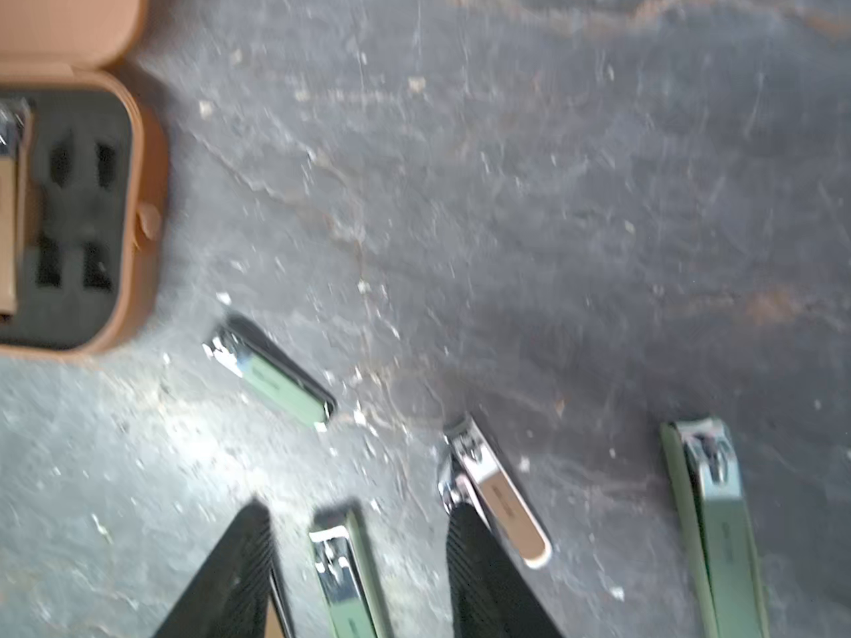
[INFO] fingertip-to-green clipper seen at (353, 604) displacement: left 0.1 in; down 3.2 in; forward 1.4 in
